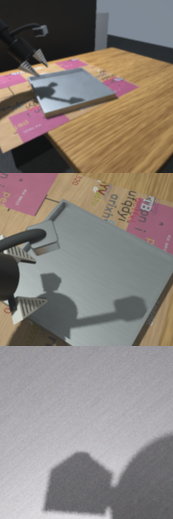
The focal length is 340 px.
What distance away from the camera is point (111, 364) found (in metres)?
0.207

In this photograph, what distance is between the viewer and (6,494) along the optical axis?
0.671ft

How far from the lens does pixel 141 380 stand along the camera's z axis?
0.202 meters

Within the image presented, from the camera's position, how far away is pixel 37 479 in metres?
0.203

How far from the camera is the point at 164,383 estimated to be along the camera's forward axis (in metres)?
0.199

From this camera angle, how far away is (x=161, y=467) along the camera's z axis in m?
0.191

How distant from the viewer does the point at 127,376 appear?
204mm

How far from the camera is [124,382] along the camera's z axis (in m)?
0.204
